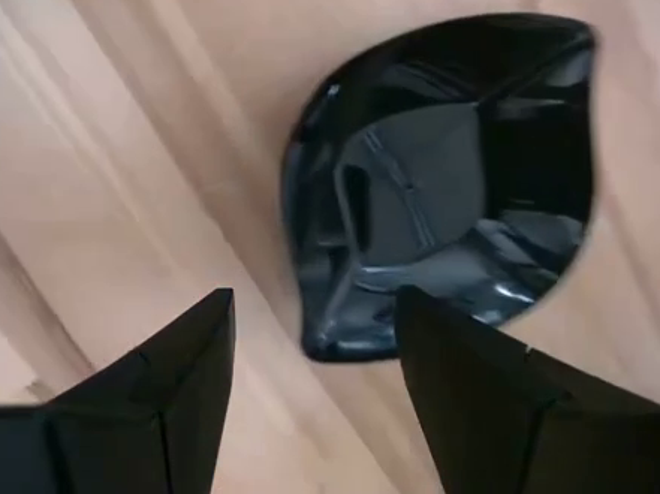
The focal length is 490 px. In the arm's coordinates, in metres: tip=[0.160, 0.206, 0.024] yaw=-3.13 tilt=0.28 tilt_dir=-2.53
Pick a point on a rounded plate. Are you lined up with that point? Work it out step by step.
Rounded plate: pixel (451, 180)
Spot straight below the gripper: (303, 295)
Gap right in the image ≈ 0.034 m
Gap up in the image ≈ 0.029 m
Image right, in the arm's axes = (cos(yaw), sin(yaw)) = (cos(-3.13), sin(-3.13)) = (-1.000, -0.012)
Image up, in the arm's axes = (-sin(yaw), cos(yaw)) = (0.012, -1.000)
Move = gap right · image right + gap up · image up = 0.034 · (-1.000, -0.012) + 0.029 · (0.012, -1.000) = (-0.034, -0.029) m
New position = tip + move = (0.160, 0.206) + (-0.034, -0.029) = (0.126, 0.177) m
Length of the move = √((-0.034)² + (-0.029)²) = 0.045 m
Lined up (within 0.02 m)? 0.045 ≥ 0.02, so no
